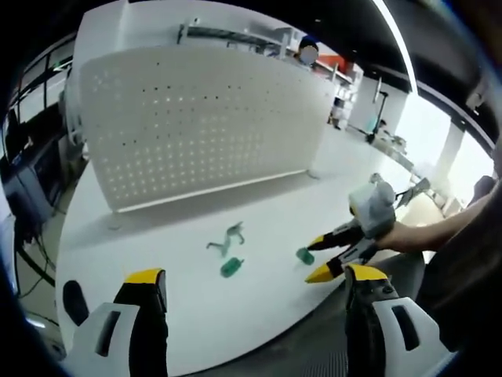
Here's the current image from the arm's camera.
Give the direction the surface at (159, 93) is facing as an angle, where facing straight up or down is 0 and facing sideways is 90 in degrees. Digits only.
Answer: 89
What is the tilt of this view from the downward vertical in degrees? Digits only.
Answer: 54
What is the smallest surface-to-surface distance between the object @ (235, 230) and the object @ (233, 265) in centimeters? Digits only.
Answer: 2
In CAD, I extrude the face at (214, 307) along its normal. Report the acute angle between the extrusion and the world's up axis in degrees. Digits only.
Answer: 0
